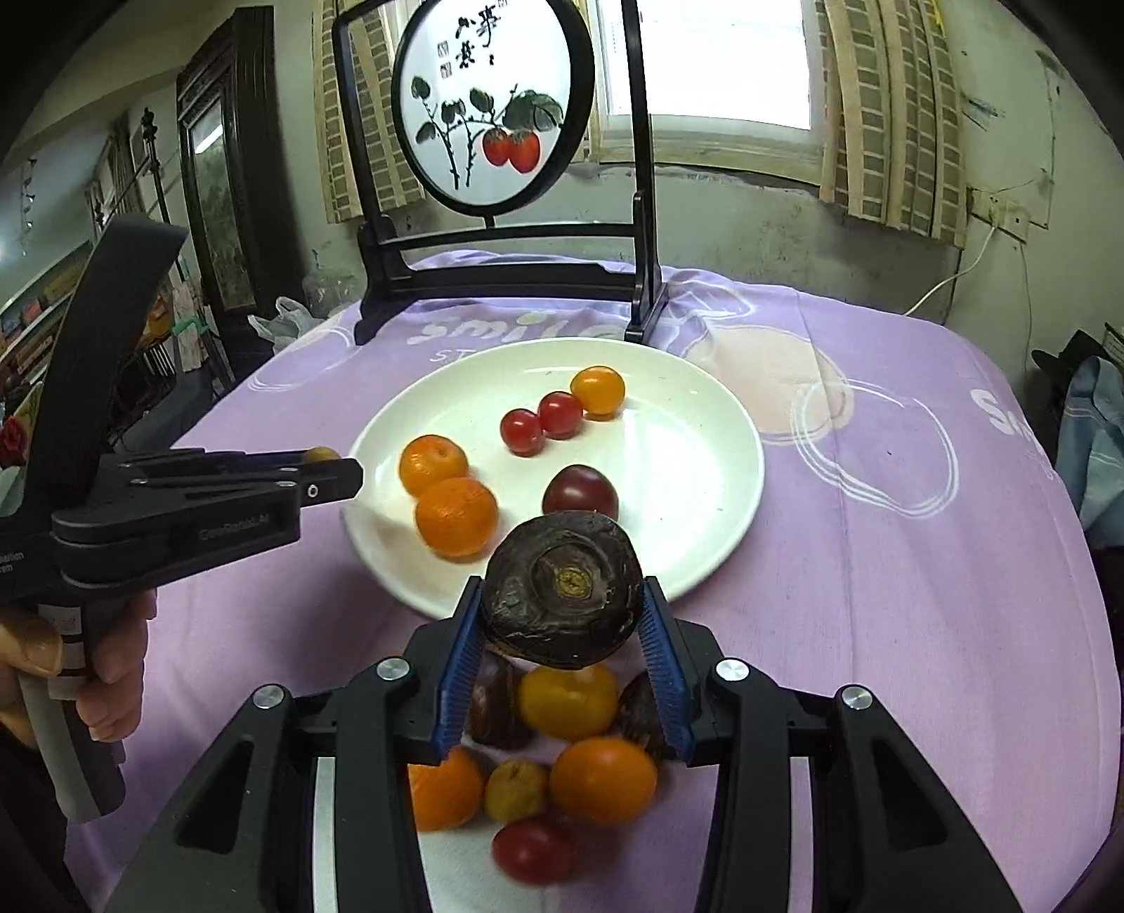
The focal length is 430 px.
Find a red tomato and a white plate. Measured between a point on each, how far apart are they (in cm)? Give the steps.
Red tomato: at (520, 429), depth ≈ 27.3 cm
White plate: at (681, 454), depth ≈ 27.3 cm
Gap across the image ≈ 10.4 cm
Depth gap = 27.3 − 27.3 = 0.0 cm
Total distance = √(gap across the image² + depth gap²) = √(10.4² + 0.0²) = 10.4 cm
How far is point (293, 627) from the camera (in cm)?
20.7
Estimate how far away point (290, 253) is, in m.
1.201
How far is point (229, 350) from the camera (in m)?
1.404
